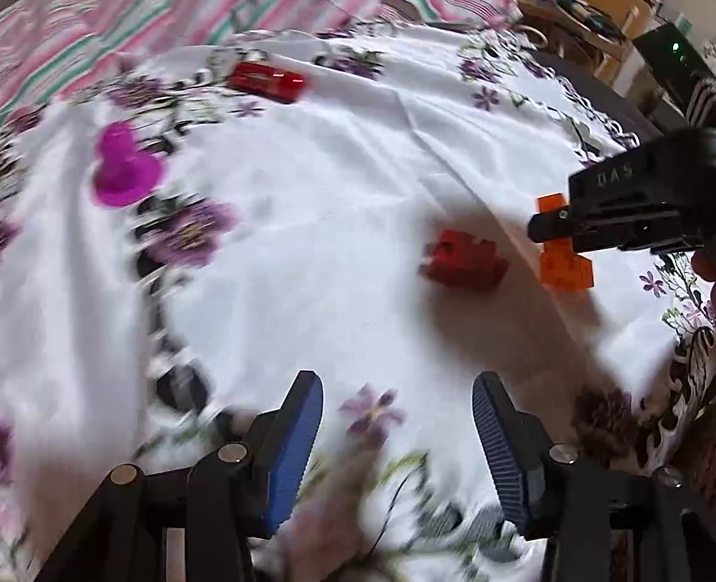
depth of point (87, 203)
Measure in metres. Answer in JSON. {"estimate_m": 0.207}
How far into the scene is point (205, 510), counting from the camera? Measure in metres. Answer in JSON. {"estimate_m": 0.060}
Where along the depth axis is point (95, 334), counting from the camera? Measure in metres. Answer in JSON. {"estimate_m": 0.165}
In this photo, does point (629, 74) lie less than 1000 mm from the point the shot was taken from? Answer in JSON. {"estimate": false}
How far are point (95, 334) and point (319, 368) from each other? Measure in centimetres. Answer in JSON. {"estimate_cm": 12.1}
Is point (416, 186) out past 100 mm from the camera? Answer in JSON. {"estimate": true}
